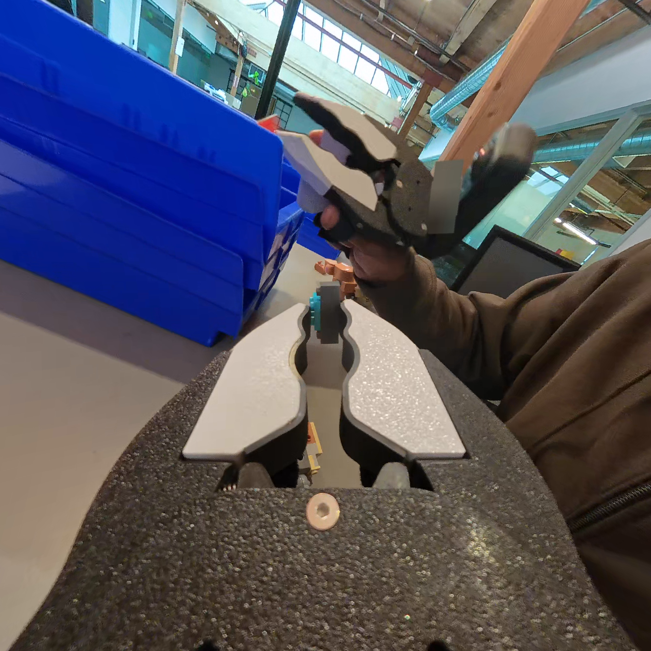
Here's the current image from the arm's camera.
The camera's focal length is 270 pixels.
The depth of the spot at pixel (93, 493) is 13.9 centimetres.
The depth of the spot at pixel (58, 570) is 11.5 centimetres.
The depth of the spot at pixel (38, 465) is 13.7 centimetres.
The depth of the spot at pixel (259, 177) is 17.0 centimetres.
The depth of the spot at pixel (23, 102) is 16.1 centimetres.
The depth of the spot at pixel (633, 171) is 364.6 centimetres.
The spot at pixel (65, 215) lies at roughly 19.4 centimetres from the camera.
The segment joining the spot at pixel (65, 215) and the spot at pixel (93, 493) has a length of 18.6 centimetres.
